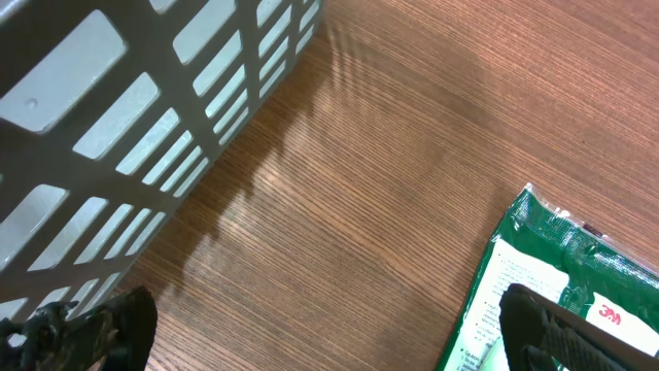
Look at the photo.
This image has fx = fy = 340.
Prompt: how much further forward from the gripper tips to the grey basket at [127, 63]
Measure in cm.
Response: 1.8 centimeters

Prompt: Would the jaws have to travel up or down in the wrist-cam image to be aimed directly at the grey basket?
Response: up

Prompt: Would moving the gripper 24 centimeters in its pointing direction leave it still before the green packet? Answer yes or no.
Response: no

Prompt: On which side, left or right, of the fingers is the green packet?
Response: right

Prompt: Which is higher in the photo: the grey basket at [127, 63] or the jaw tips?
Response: the grey basket at [127, 63]

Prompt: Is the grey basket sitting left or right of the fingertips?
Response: left

